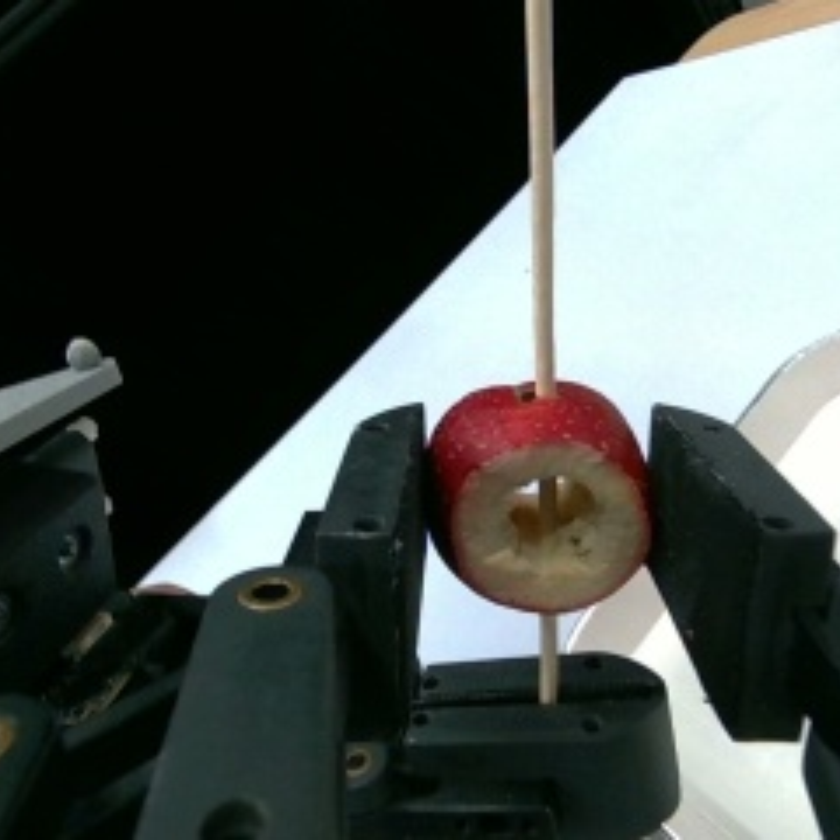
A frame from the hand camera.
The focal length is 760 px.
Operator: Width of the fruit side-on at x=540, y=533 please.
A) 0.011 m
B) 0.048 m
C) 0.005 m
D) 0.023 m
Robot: D) 0.023 m
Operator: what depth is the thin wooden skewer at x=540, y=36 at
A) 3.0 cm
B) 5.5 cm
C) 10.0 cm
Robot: C) 10.0 cm
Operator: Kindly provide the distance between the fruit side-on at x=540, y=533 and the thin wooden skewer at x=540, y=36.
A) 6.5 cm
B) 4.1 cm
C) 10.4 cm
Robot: A) 6.5 cm
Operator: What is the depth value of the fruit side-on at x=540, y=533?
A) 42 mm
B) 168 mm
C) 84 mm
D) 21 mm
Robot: C) 84 mm
